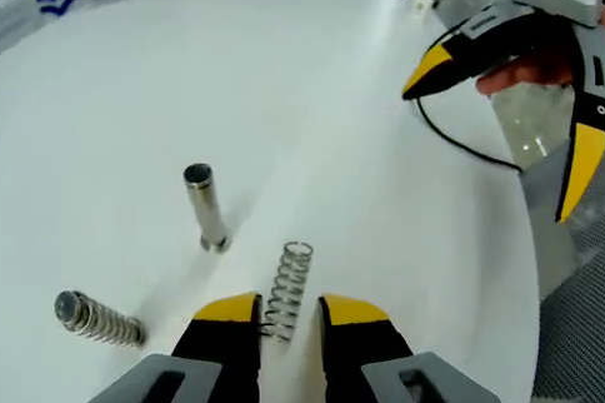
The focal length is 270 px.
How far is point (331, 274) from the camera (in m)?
0.132
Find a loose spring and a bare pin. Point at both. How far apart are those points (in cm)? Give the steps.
Loose spring: at (289, 290), depth ~ 12.4 cm
Bare pin: at (204, 204), depth ~ 10.3 cm
Difference across the image ~ 5.8 cm
Depth difference = 12.4 - 10.3 = 2.1 cm
Distance = sqrt(difference across the image**2 + depth difference**2) = sqrt(5.8**2 + 2.1**2) = 6.2 cm
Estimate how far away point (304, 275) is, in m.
0.131
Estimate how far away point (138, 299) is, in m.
0.110
